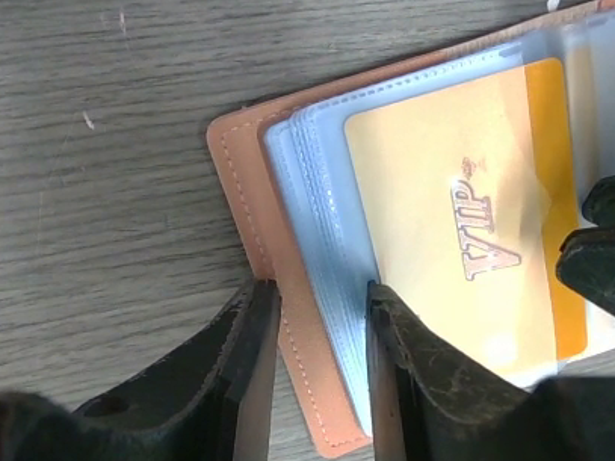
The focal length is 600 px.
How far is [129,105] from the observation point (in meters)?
0.13

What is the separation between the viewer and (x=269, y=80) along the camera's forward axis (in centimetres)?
13.6

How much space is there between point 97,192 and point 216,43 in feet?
0.14

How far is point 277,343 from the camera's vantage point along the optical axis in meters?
0.15

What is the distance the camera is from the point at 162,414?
0.230 ft

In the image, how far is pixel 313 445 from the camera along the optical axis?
0.17m

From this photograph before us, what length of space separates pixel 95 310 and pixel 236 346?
6.2 cm

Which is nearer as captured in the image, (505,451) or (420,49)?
(505,451)

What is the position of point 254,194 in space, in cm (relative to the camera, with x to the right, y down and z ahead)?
(-1.2, -0.8, 14.0)

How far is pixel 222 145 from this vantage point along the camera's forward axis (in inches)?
5.37

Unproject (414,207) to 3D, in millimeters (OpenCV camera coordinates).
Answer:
(26, -6, 144)

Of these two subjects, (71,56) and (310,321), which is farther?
(310,321)

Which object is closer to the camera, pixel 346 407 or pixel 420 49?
pixel 420 49

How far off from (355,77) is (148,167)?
0.05m

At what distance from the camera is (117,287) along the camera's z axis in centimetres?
14.6

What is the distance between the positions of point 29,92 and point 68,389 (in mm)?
74

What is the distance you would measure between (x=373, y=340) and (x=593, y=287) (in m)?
0.05

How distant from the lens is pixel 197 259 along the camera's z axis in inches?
5.81

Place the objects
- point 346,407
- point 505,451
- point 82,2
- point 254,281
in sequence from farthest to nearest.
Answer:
1. point 346,407
2. point 254,281
3. point 82,2
4. point 505,451

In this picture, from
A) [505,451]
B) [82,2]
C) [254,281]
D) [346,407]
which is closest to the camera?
[505,451]

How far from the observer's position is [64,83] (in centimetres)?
12.8

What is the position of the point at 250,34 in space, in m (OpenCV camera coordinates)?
(-0.013, -0.044, 0.132)
